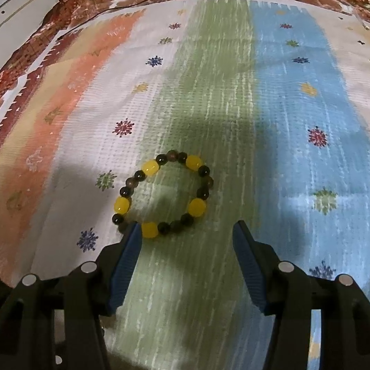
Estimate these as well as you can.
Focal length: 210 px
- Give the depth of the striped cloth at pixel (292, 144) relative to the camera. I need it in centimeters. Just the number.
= 16.6
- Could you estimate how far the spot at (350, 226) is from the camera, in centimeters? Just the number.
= 12.8
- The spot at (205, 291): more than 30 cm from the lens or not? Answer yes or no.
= no
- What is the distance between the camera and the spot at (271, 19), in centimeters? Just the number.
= 25.6
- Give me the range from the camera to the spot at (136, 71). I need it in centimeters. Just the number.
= 25.0
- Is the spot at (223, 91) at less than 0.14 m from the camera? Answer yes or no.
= no
